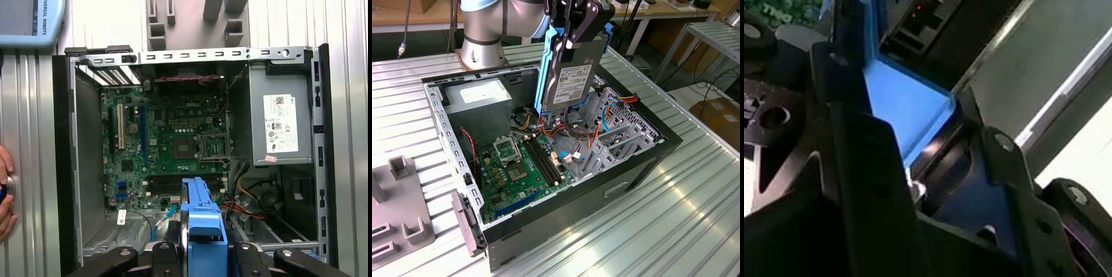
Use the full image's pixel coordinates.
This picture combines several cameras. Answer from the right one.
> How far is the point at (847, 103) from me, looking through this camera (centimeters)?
The point at (847, 103) sits about 10.3 cm away.
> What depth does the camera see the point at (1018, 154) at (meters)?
The depth is 0.132 m.
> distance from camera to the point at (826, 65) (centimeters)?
The point at (826, 65) sits about 11.0 cm away.
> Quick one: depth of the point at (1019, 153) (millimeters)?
Around 132 mm.
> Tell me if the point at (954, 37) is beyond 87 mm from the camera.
yes
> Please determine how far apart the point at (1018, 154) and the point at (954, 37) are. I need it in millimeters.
Straight line: 33 mm.
